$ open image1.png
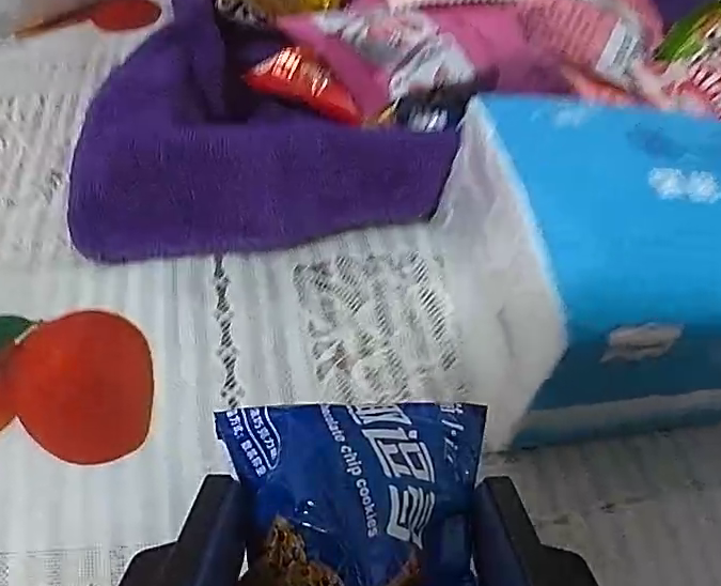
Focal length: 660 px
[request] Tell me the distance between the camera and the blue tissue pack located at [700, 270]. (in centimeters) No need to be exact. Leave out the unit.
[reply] 14
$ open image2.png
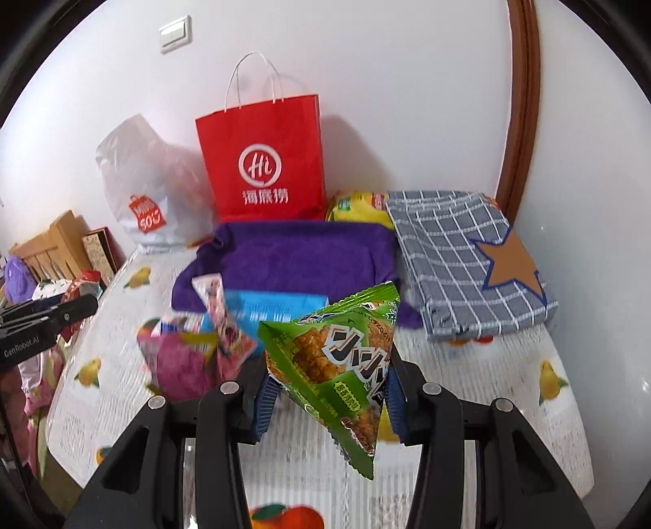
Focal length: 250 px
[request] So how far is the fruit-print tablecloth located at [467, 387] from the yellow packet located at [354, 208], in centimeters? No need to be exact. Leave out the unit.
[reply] 39
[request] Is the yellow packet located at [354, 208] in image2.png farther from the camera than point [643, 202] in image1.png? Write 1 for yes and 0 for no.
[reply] 1
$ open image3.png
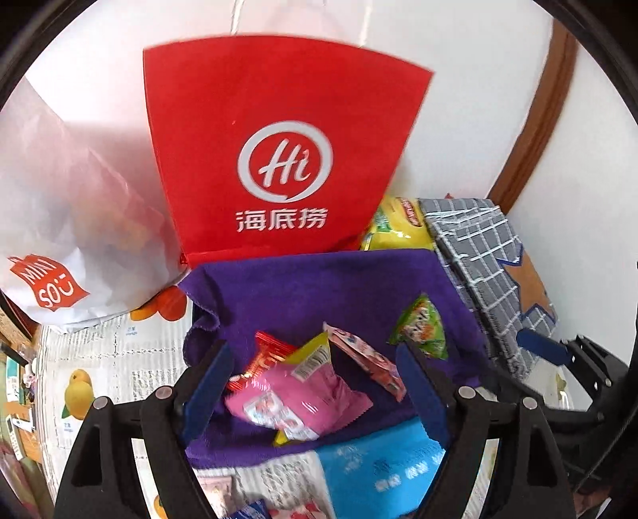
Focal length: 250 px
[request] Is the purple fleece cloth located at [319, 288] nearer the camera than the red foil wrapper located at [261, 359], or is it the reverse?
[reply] red foil wrapper
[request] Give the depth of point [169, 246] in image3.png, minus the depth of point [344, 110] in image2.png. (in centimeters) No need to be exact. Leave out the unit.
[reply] -19
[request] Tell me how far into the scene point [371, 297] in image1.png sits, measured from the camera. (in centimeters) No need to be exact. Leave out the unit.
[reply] 20
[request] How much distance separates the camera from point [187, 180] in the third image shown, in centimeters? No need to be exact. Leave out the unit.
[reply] 18
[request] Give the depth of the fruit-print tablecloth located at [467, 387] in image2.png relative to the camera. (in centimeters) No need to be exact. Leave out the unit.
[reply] 26
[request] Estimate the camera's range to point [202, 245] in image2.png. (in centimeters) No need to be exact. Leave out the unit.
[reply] 42
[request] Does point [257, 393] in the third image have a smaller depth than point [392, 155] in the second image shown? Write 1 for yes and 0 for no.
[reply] 1
